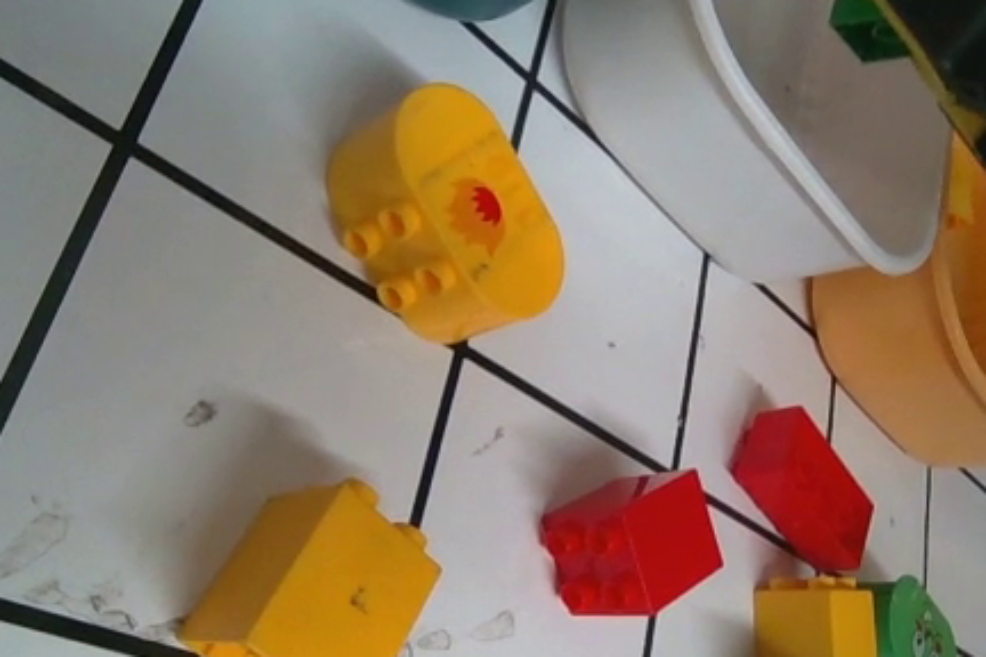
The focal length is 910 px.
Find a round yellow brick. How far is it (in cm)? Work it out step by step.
Position in the image: (446, 215)
Endpoints: (381, 116), (501, 326)
Apparent size = √((501 - 381)² + (326 - 116)²) = 242 px
Physical size ≈ 5.8 cm
Depth = focal length · physical size / apparent size = 910 · 5.8 / 242 = 21.8 cm
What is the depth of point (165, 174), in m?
0.202
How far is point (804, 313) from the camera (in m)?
0.395
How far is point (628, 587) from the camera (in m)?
0.249
